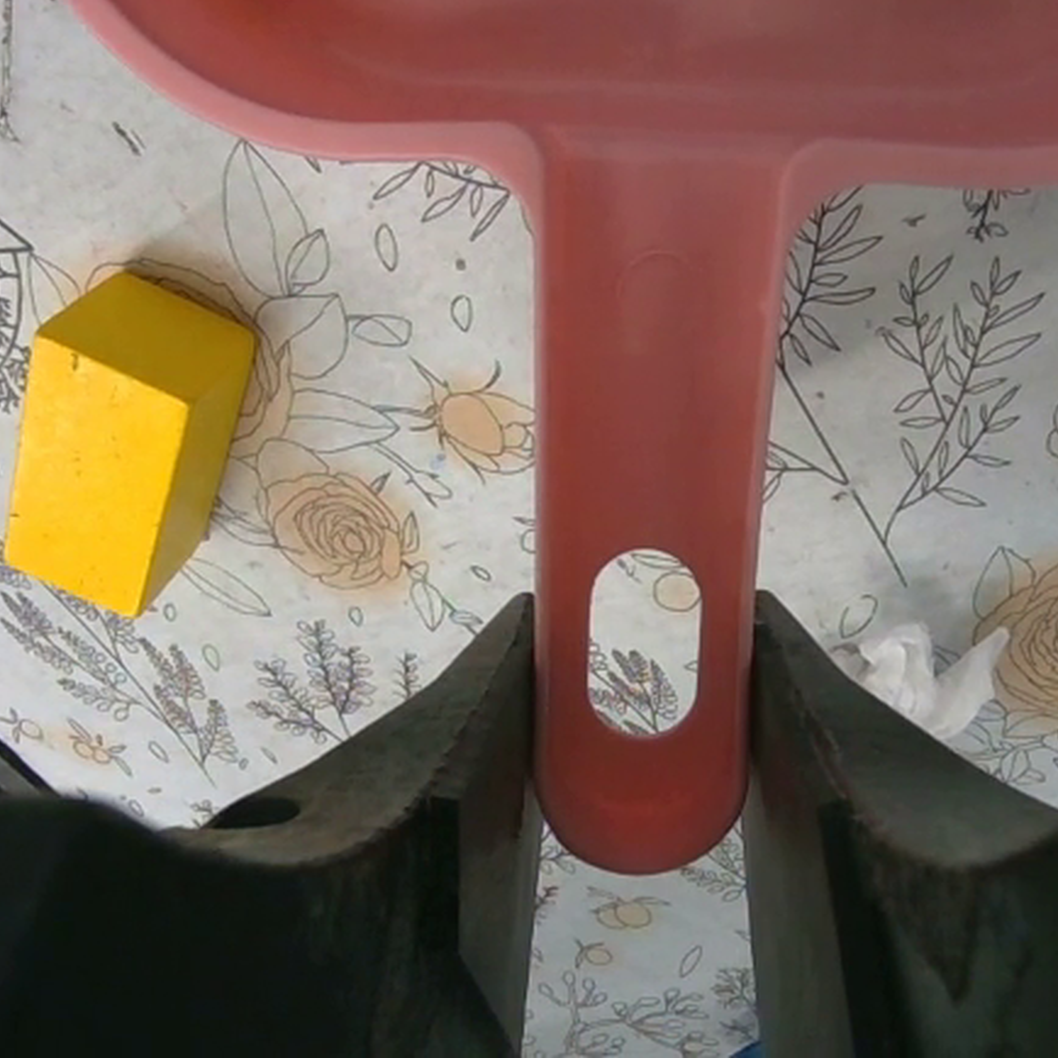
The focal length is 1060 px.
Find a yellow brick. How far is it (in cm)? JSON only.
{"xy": [140, 362], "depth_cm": 16.0}
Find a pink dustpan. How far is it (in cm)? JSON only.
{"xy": [693, 57], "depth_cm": 13.2}
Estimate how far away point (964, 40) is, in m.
0.126
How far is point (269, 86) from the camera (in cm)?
11.1
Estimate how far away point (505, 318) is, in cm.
17.2
